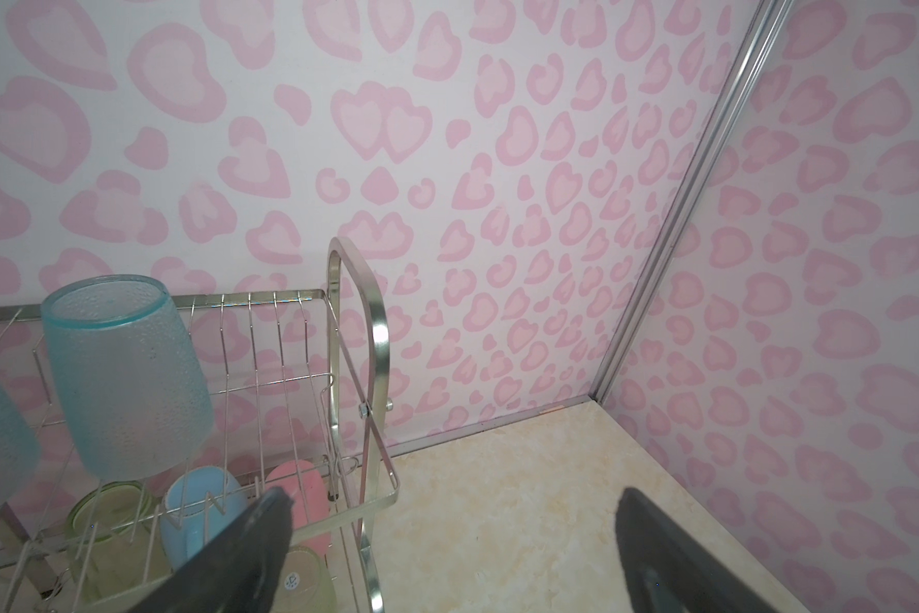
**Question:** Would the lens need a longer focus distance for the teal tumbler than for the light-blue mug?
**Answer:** no

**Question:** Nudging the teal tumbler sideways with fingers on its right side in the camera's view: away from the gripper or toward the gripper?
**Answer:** away from the gripper

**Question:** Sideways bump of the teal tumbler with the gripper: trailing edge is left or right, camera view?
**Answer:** right

